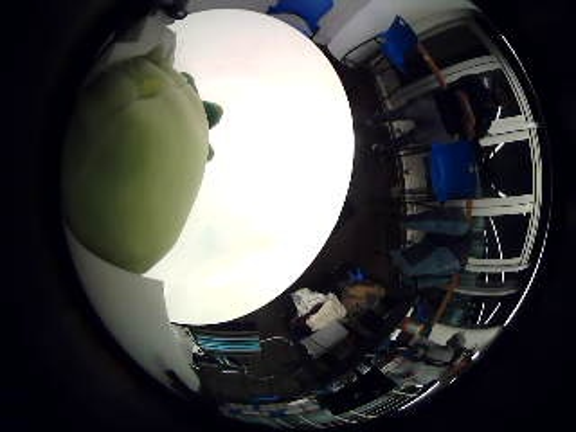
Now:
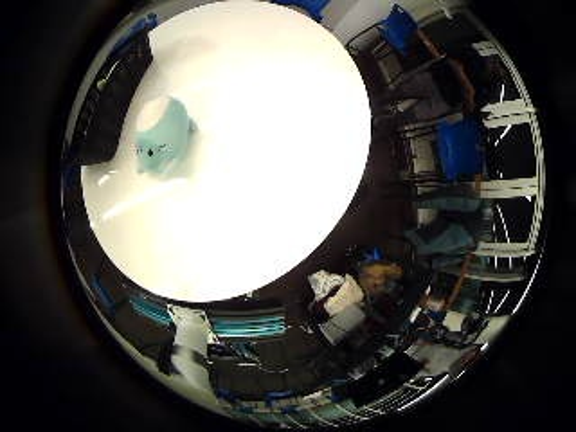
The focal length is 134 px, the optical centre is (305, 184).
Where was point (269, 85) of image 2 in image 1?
[237, 124]
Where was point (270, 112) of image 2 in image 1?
[236, 158]
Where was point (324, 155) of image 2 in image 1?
[294, 204]
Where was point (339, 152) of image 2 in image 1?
[311, 198]
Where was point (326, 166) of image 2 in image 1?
[296, 215]
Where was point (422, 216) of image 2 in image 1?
[410, 235]
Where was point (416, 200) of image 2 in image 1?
[404, 220]
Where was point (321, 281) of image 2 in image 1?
[303, 299]
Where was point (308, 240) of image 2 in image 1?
[275, 284]
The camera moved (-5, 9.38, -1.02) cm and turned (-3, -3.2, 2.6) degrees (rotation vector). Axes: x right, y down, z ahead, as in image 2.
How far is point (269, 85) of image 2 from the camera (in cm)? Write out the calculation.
In image 1: (237, 124)
Lens distortion: too large to triangulate
Estimated depth ~ 25.4 cm
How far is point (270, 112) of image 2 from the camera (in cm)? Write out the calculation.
In image 1: (236, 158)
Lens distortion: too large to triangulate
Estimated depth ~ 25.6 cm
